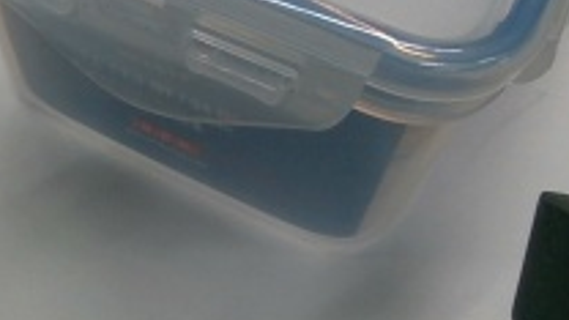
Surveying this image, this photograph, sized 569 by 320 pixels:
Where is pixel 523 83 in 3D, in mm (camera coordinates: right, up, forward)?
(71, 22, 195)

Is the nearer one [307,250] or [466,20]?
[307,250]

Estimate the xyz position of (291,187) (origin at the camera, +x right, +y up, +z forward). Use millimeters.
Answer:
(1, -7, 140)

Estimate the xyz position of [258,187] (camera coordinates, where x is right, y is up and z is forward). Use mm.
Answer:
(-7, -7, 145)

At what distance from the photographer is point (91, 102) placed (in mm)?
150

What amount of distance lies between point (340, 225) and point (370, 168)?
0.98 inches

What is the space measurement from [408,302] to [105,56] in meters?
0.089

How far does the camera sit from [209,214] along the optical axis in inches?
5.91

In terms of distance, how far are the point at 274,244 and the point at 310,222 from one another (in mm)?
10

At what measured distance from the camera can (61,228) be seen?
5.55 inches

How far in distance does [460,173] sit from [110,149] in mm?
95

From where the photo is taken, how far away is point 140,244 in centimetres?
14.2

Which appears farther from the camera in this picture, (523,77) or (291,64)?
(523,77)

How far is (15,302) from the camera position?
128mm

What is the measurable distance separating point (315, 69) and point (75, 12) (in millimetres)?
46

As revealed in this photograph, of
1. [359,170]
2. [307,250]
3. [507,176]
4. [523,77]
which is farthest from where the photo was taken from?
[523,77]

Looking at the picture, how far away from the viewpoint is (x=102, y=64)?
11.7 cm

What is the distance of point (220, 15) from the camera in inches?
3.91

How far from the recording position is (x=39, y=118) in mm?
160

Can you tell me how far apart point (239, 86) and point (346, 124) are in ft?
0.083

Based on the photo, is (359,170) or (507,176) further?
(507,176)

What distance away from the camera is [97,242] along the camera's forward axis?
140 mm

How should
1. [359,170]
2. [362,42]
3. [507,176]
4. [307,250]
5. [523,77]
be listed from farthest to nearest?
[523,77] → [507,176] → [307,250] → [359,170] → [362,42]
